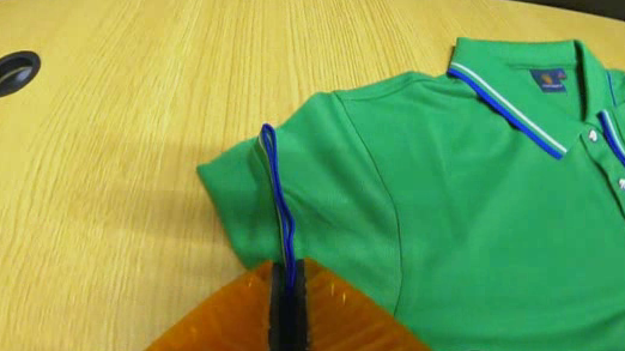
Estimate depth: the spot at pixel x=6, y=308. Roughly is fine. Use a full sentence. The camera is separated from the spot at pixel x=6, y=308 by 119 millimetres.
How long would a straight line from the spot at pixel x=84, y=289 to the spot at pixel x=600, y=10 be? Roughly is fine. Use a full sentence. The actual distance between the spot at pixel x=84, y=289 and the spot at pixel x=600, y=10 is close to 578 millimetres.
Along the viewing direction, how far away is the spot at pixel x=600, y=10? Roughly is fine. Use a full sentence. The camera sees the spot at pixel x=600, y=10 at a depth of 341 millimetres.
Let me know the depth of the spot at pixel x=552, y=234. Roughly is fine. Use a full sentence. The range from the camera to the spot at pixel x=552, y=234 is 177 millimetres.
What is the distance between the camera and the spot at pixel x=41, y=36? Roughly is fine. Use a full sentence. The z-distance from the camera to the spot at pixel x=41, y=36 is 230 millimetres.
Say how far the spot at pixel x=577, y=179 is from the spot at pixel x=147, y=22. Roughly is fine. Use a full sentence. The distance of the spot at pixel x=577, y=179 from the spot at pixel x=147, y=22 is about 325 millimetres.
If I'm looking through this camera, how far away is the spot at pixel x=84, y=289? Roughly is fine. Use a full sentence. The image puts the spot at pixel x=84, y=289 at a depth of 135 millimetres.
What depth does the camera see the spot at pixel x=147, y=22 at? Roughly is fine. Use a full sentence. The spot at pixel x=147, y=22 is at a depth of 249 millimetres.
